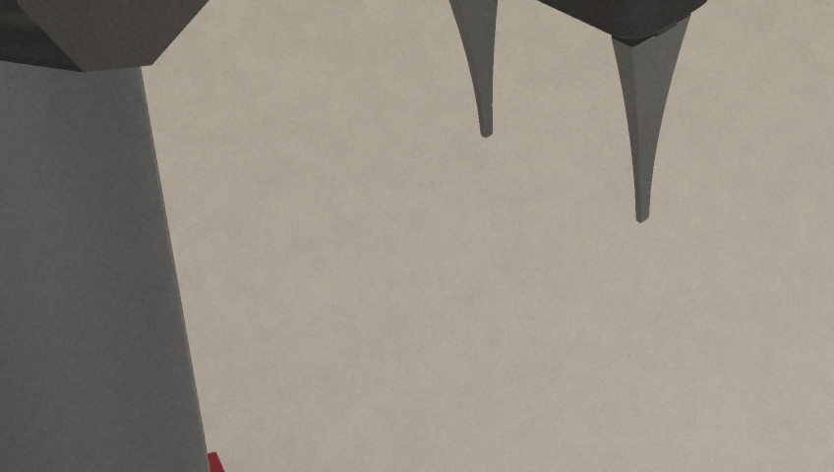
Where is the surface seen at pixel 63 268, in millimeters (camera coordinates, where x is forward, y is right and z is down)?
(284, -55, 5)

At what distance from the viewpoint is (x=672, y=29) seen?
2.375 ft

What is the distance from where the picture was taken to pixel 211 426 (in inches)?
34.13

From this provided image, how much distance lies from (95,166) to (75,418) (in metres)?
0.046

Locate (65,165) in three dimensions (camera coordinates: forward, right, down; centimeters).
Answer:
(27.5, -5.3, -1.1)

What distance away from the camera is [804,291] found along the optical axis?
947 mm

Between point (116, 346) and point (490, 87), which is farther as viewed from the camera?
point (490, 87)

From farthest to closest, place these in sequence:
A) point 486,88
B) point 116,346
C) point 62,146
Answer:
point 486,88 > point 116,346 > point 62,146

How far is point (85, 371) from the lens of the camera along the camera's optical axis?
0.975 ft

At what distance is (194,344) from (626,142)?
0.994ft

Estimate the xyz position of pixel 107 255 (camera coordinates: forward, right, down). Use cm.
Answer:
(29.0, -4.9, 0.3)

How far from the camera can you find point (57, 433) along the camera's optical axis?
0.984 ft

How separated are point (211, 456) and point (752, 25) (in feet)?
1.801

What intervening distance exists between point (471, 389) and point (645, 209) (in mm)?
153

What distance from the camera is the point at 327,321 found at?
93.5cm

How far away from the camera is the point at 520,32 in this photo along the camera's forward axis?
1.192 metres

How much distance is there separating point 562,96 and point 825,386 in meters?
0.307

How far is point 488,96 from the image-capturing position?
83.4 centimetres

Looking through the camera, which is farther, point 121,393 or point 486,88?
point 486,88

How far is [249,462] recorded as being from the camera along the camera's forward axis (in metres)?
0.845

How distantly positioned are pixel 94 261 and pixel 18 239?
0.017 m

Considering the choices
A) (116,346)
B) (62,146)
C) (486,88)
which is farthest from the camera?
(486,88)
